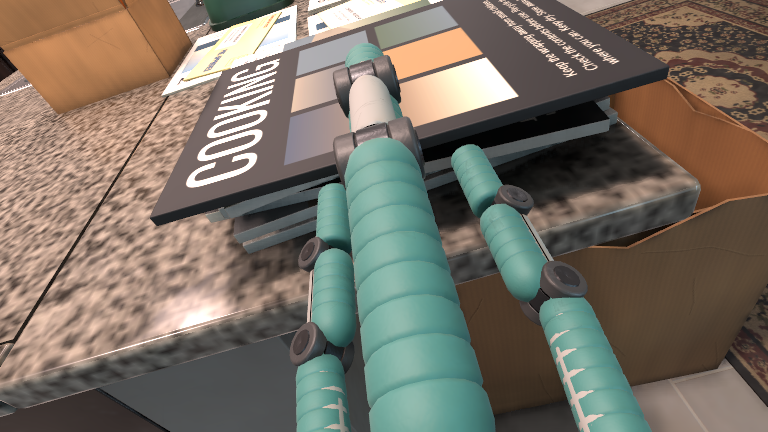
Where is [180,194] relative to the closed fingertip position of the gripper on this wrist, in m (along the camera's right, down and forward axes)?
(-0.116, 0.013, 0.049)

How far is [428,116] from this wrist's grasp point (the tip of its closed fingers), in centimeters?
5.3

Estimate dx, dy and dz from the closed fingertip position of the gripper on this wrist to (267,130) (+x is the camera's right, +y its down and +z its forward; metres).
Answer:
(-0.077, -0.029, 0.079)

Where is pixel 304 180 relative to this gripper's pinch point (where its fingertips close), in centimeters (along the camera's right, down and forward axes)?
(-4.5, 0.6, 3.6)

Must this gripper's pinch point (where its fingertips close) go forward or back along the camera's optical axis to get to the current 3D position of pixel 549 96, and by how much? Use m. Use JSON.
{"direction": "forward", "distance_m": 0.024}

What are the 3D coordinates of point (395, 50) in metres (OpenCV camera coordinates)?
(0.008, -0.120, 0.294)

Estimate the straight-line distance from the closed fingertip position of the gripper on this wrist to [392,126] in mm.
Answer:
88

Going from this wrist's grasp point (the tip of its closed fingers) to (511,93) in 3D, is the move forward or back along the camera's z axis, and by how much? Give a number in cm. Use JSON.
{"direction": "forward", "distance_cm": 3.5}

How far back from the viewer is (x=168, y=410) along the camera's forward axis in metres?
0.371

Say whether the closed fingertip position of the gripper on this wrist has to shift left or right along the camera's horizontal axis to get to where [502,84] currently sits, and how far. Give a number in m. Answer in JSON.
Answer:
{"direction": "right", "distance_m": 0.060}

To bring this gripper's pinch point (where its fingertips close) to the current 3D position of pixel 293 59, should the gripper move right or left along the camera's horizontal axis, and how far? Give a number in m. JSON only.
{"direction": "left", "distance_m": 0.080}

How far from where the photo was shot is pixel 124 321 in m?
0.265

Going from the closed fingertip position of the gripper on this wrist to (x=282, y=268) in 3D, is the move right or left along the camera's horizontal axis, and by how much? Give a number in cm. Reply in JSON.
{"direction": "left", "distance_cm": 6.9}

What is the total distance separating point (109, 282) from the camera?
30.0 cm

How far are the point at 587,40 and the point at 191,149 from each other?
0.248 m

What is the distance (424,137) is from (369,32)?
7.14 inches

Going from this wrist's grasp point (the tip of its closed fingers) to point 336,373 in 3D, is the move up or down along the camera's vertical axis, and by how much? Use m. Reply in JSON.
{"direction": "down", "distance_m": 0.075}

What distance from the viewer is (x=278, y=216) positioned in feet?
0.897

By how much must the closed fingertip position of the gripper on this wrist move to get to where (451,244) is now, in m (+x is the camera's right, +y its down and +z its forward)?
(0.036, 0.041, 0.065)

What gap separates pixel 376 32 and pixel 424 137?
176 millimetres
